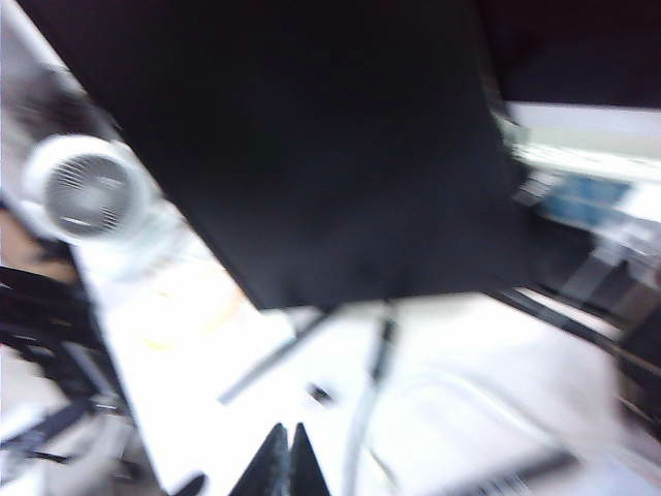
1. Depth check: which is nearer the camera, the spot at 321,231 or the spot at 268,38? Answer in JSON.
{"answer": "spot at 268,38"}
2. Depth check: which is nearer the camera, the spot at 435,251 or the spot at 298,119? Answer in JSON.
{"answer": "spot at 298,119"}
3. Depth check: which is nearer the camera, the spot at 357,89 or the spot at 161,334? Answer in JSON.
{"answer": "spot at 357,89"}
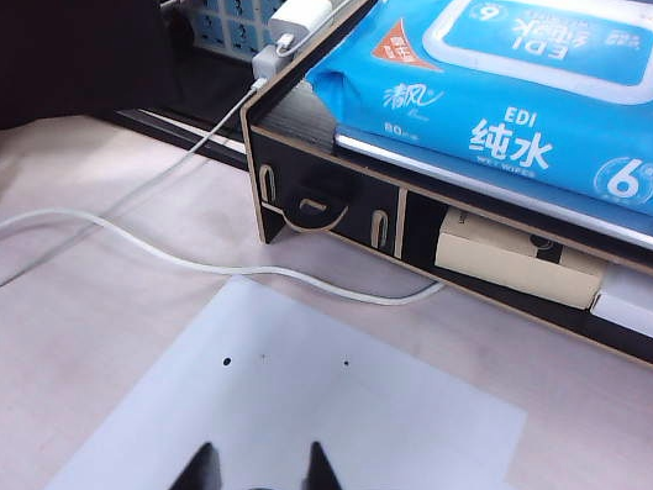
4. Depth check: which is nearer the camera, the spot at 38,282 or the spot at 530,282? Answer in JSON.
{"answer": "spot at 530,282"}
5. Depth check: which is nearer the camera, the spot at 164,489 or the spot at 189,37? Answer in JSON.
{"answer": "spot at 164,489"}
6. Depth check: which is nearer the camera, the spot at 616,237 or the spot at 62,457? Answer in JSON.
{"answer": "spot at 616,237"}
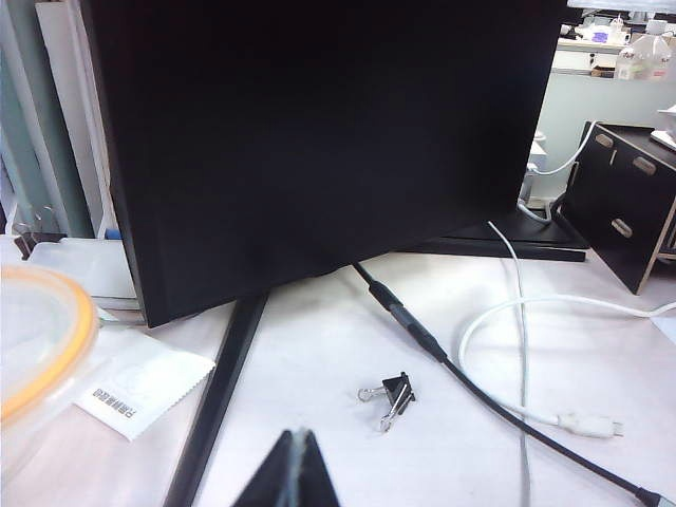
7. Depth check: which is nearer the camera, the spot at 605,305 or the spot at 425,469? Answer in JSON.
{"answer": "spot at 425,469"}
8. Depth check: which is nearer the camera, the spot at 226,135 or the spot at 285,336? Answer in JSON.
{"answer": "spot at 226,135"}
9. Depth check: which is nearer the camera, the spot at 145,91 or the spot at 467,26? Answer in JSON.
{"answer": "spot at 145,91"}
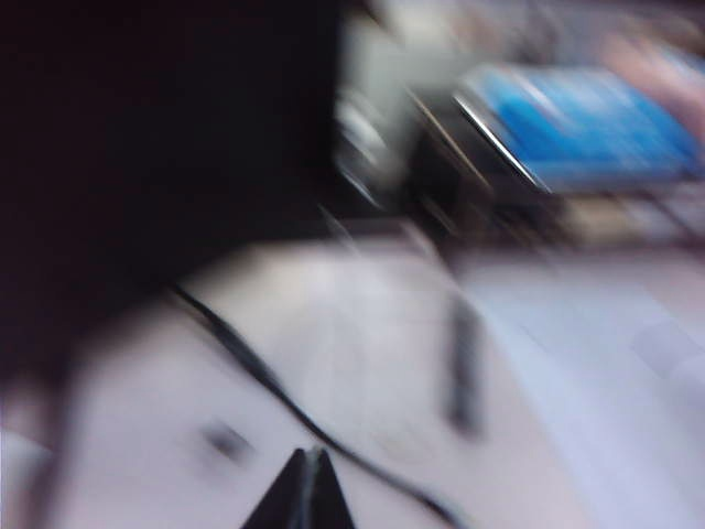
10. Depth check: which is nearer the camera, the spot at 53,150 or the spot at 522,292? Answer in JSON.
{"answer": "spot at 53,150"}
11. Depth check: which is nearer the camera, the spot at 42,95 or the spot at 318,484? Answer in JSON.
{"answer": "spot at 318,484"}
